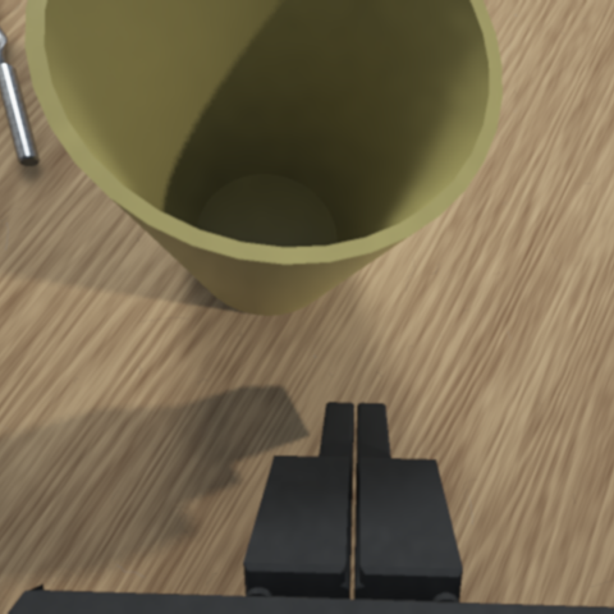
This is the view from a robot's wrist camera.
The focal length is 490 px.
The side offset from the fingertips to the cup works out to 3 cm to the left.
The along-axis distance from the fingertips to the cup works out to 4 cm.
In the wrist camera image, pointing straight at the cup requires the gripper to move up.
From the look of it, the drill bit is 19 cm from the camera.
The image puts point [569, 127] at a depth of 25 cm.
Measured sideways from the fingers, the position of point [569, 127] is 11 cm to the right.
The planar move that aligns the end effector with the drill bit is 14 cm to the left and 11 cm up.
